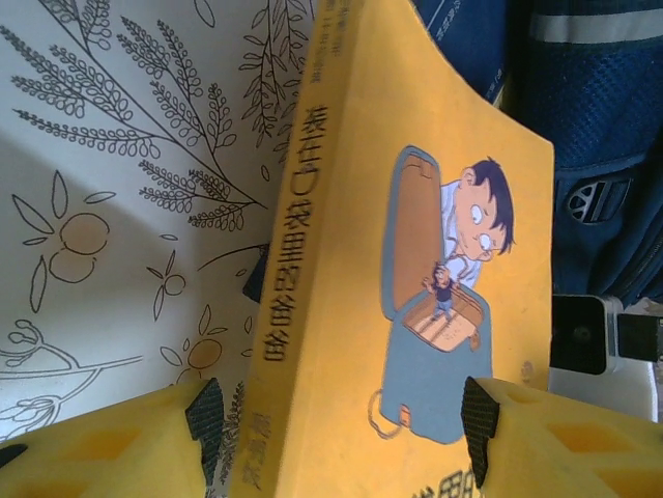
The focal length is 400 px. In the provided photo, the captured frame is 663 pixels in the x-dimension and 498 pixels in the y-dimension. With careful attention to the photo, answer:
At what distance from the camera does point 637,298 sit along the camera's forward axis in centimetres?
29.2

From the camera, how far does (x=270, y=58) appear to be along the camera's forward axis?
117 mm

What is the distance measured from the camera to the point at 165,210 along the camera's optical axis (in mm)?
108

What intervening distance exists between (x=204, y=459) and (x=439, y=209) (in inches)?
3.91

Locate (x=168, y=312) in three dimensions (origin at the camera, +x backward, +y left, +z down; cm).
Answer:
(-11.9, 4.9, 1.9)

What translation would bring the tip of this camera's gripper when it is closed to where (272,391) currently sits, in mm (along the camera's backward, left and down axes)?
(1, 16, -2)

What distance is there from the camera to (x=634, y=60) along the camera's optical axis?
17.2 cm

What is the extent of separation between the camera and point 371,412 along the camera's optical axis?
0.372 ft

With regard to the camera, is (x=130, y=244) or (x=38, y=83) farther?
(x=130, y=244)

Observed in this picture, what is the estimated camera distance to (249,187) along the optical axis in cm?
12.6

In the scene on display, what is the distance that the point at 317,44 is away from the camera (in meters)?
0.102

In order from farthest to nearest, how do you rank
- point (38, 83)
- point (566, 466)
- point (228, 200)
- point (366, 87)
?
1. point (228, 200)
2. point (366, 87)
3. point (38, 83)
4. point (566, 466)

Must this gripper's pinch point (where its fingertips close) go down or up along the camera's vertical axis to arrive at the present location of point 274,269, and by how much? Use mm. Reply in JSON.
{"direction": "up", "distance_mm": 30}

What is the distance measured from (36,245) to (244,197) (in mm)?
56

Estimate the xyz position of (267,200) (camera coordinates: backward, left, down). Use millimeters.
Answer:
(-134, 22, -16)

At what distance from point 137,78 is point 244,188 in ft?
0.140

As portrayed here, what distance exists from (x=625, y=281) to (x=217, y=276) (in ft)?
0.905

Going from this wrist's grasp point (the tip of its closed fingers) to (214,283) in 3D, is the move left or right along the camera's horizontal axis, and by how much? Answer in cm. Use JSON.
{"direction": "left", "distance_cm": 4.0}

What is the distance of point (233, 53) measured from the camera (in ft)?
0.354

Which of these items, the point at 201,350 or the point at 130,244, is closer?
the point at 130,244

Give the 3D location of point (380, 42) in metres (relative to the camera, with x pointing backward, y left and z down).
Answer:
(-0.105, -0.012, -0.054)

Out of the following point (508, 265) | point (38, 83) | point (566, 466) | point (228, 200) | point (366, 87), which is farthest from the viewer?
point (508, 265)

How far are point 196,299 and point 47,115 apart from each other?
0.205 ft

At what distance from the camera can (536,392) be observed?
0.080 meters

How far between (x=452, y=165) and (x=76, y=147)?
11.1 centimetres

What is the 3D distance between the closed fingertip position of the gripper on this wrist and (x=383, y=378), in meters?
0.027
